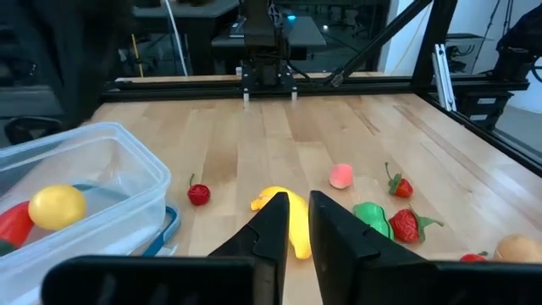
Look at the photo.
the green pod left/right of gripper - Right.
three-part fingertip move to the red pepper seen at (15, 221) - Left 25.0 centimetres; down 8.9 centimetres; forward 11.9 centimetres.
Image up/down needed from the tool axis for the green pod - Down.
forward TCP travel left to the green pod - 15.1 centimetres.
